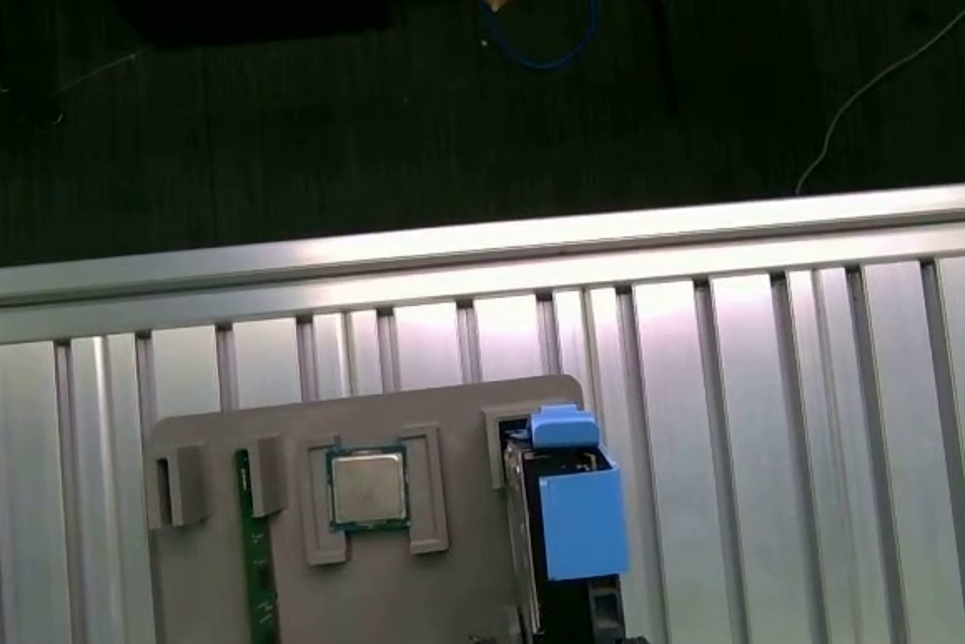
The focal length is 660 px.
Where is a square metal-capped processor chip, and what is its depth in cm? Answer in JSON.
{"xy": [365, 478], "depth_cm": 30.0}
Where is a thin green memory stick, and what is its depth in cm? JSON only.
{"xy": [262, 598], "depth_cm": 29.3}
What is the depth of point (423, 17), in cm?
119.3
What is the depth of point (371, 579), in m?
0.309
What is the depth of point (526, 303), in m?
0.328
